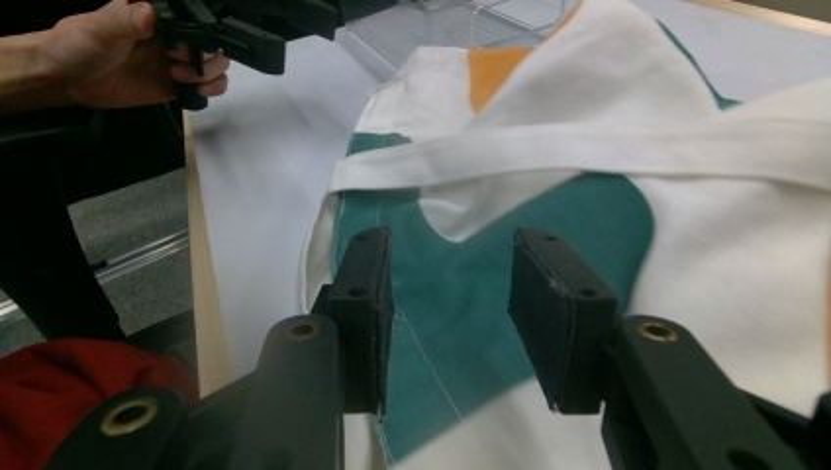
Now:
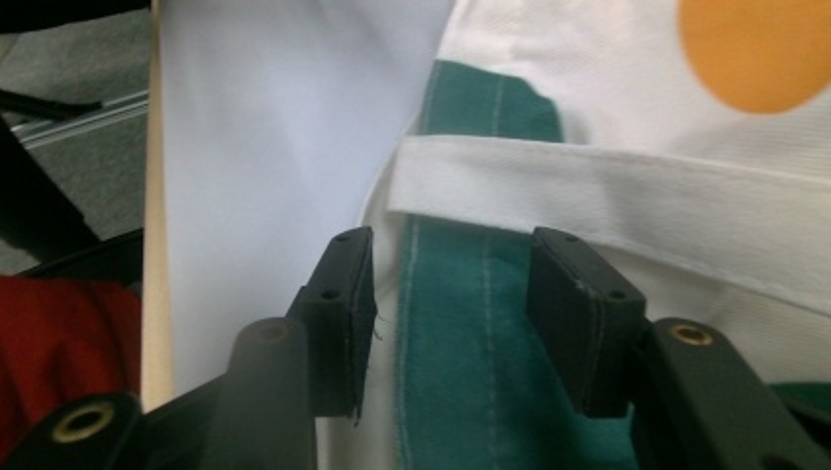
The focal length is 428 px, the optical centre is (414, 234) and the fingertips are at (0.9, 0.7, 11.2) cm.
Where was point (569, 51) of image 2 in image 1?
[421, 119]
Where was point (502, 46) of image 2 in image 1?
[388, 122]
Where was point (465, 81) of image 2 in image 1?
[368, 140]
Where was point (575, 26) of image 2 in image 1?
[423, 108]
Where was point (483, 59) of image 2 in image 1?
[378, 129]
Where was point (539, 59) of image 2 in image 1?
[407, 125]
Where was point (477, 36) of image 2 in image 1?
[375, 120]
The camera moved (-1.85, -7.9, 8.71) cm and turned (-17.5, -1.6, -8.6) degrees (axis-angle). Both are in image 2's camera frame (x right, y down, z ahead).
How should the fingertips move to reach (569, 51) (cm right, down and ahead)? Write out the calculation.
Same point in image 1: (421, 119)
Lens distortion: small
Corrected for the turn = (421, 119) rotated by (17.5, 1.6, 8.6) degrees = (465, -35)
Disparity in x = 465 − 569 = -104 px
Pixels from centre = 465 − 414 = 51 px
Depth = (focal length × move right − pixels from centre × move ahead) ÷ disparity = (428 × (-1.85) − 51 × 8.71) ÷ (-104) = (-791.8 − 444.21) ÷ (-104) = -1236.01 ÷ (-104) = 11.9 cm
Right of the camera = (x − centre x) × depth ÷ focal length = (569 − 414) × 11.9 ÷ 428 = 4.3 cm
Down from the camera = (y − centre y) × depth ÷ focal length = (51 − 234) × 11.9 ÷ 428 = -5.1 cm
Offset = (right, down, depth) − fingertips = (4.3, -5.1, 11.9) − (0.9, 0.7, 11.2) = (3.4, -5.8, 0.7) cm
Between the fingers? no
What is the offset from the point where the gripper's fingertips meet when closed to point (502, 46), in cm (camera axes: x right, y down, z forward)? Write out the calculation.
Same point in image 1: (388, 122)
Lens distortion: small
Corrected for the turn = (388, 122) rotated by (17.5, 1.6, 8.6) degrees = (427, -37)
Disparity in y = -37 − 46 = -83 px
Pixels from centre = -37 − 234 = -271 px
Depth = (focal length × move down − pixels from centre × move ahead) ÷ disparity = (428 × (-7.9) − (-271) × 8.71) ÷ (-83) = (-3381.2 − (-2360.41)) ÷ (-83) = -1020.79 ÷ (-83) = 12.3 cm
Right of the camera = (x − centre x) × depth ÷ focal length = (502 − 414) × 12.3 ÷ 428 = 2.5 cm
Down from the camera = (y − centre y) × depth ÷ focal length = (46 − 234) × 12.3 ÷ 428 = -5.4 cm
Offset = (right, down, depth) − fingertips = (2.5, -5.4, 12.3) − (0.9, 0.7, 11.2) = (1.6, -6.1, 1.1) cm
Between the fingers? no
